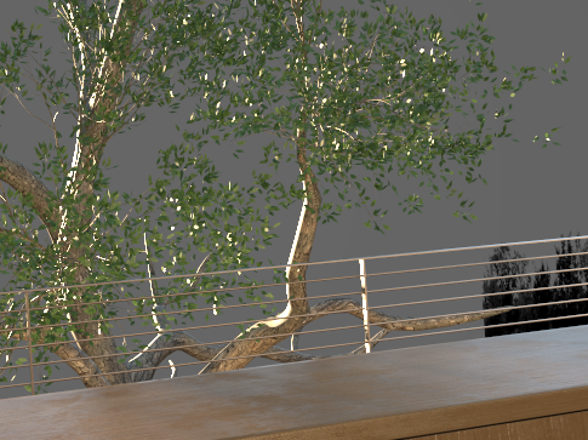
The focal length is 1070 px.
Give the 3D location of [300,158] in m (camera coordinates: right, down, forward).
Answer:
(0.06, -0.58, 10.01)

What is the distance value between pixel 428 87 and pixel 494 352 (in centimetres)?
627

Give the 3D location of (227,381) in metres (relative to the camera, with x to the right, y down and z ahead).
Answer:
(-0.07, 0.16, 1.10)

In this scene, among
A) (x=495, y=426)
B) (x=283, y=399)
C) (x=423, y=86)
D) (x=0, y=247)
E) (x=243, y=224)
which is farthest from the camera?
(x=243, y=224)

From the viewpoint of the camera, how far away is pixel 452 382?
102 centimetres

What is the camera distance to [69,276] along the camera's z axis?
7.94 m

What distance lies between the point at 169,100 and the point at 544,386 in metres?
8.26

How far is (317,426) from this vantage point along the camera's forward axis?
34.5 inches

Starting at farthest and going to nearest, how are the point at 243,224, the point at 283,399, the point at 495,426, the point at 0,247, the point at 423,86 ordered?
1. the point at 243,224
2. the point at 423,86
3. the point at 0,247
4. the point at 283,399
5. the point at 495,426

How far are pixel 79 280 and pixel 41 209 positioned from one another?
98cm

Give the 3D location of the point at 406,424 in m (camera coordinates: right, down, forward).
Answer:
(0.09, 0.17, 0.90)

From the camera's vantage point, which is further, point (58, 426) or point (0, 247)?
point (0, 247)

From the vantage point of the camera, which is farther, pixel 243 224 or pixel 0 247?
pixel 243 224

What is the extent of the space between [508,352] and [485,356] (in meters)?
0.03

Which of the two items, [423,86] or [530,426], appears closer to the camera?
[530,426]

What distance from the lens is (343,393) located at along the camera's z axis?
1.00 m

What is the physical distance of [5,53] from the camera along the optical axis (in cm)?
845

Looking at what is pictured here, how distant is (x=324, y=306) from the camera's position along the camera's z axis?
1246 centimetres

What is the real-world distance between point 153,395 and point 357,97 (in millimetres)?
7898

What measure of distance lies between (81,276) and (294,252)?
3516 mm

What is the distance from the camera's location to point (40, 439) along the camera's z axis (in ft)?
2.94

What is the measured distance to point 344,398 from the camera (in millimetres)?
978

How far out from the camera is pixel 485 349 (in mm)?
1186
